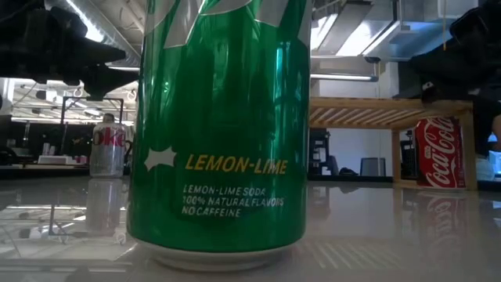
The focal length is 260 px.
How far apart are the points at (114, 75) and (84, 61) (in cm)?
9.3
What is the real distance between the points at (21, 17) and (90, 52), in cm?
13.8
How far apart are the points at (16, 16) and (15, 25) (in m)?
0.013
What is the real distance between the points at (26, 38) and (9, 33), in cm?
12.4
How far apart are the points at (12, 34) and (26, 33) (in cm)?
12.1
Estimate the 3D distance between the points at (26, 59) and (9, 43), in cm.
3.4
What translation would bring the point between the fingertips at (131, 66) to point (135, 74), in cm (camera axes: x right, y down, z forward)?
-0.9, 0.5, 3.4
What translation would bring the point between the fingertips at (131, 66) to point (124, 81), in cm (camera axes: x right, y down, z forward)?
-2.7, 1.7, 3.0
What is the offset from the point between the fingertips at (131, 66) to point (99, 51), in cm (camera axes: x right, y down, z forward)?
-2.2, -0.6, -5.0
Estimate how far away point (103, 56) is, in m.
0.363
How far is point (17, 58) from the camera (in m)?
0.364
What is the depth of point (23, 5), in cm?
38.8
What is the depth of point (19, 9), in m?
0.382
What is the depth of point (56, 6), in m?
0.390
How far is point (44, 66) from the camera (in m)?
0.372
